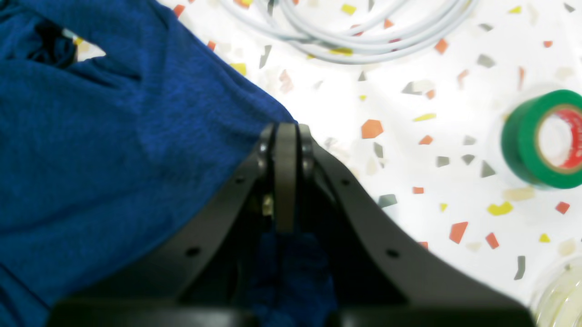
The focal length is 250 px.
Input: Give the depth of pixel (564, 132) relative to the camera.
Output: 138 millimeters
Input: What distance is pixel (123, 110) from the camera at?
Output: 147 millimeters
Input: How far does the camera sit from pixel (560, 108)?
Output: 133 millimeters
